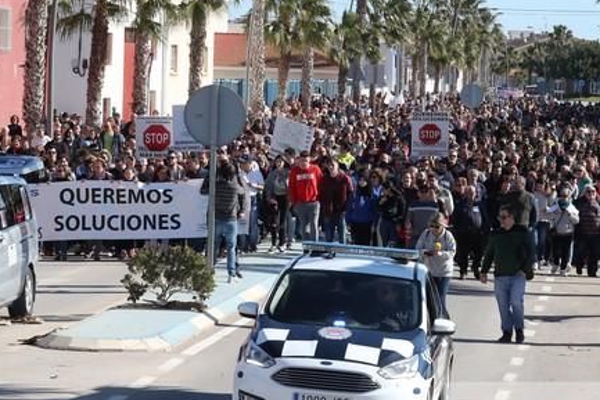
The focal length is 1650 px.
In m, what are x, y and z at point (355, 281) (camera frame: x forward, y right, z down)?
(13.90, 0.46, 0.69)

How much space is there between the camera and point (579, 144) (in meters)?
46.6

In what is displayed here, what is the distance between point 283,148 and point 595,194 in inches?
273

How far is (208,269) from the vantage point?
67.4 feet

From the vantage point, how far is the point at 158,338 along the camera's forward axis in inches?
711

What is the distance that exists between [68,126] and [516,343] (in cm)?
2182

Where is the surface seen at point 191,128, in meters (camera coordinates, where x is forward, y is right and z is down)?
(20.94, -1.37, -0.91)

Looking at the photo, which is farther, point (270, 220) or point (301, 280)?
point (270, 220)

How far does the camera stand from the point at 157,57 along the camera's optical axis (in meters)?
66.0

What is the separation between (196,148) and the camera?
109 ft

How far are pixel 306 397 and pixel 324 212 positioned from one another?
16.4m

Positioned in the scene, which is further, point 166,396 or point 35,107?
point 35,107

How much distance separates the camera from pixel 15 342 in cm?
1800

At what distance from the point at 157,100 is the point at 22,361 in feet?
165

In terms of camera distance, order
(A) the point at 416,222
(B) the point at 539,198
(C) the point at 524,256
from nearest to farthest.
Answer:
1. (C) the point at 524,256
2. (A) the point at 416,222
3. (B) the point at 539,198

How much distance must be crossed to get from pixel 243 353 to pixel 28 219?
8116 millimetres

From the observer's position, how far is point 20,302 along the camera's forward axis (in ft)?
65.1

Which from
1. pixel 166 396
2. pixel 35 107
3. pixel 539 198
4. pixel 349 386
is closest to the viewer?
pixel 349 386

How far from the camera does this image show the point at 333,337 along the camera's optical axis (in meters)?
13.1

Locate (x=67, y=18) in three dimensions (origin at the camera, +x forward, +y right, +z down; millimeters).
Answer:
(49875, -7036, -5485)

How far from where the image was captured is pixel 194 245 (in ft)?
93.1

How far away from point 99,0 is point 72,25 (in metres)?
1.84

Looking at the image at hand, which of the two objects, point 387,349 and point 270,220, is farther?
point 270,220
